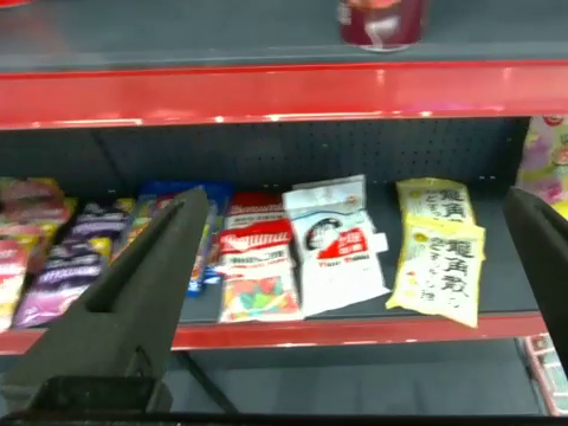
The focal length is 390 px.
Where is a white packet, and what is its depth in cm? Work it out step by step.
Pixel: (342, 277)
Edge pixels: (318, 187), (346, 306)
Span in pixels = √((346 - 318)² + (306 - 187)²) = 122 px
True span ≈ 21.0 cm
Distance from the camera = focal length · true span / span in pixels = 390 · 21.0 / 122 = 67.1 cm
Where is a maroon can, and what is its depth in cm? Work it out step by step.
Pixel: (381, 23)
Edge pixels: (341, 26), (424, 26)
Span in pixels = 424 - 341 = 83 px
True span ≈ 6.1 cm
Distance from the camera = focal length · true span / span in pixels = 390 · 6.1 / 83 = 28.7 cm
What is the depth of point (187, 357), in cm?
94.9
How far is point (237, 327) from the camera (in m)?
0.59
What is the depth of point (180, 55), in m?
0.29
